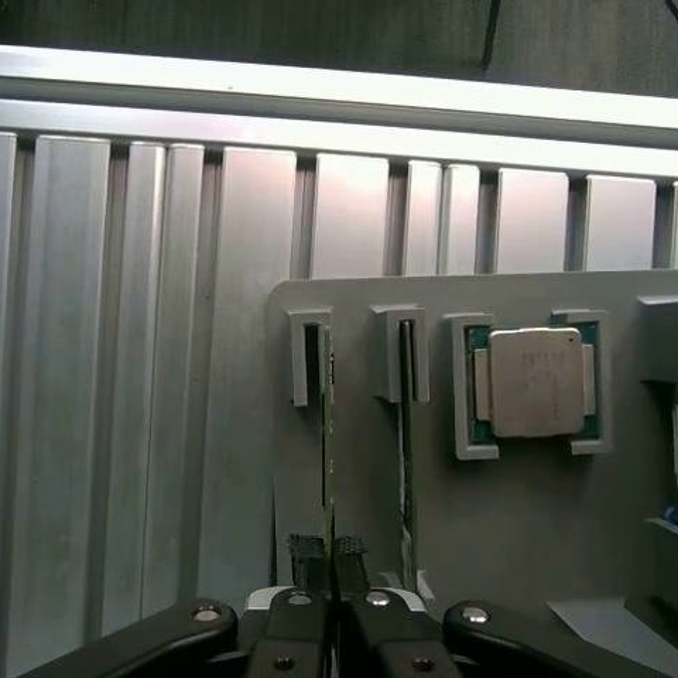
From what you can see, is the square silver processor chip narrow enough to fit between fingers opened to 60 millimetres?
yes
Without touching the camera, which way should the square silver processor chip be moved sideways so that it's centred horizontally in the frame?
left
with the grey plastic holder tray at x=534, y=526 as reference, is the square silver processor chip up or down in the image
up
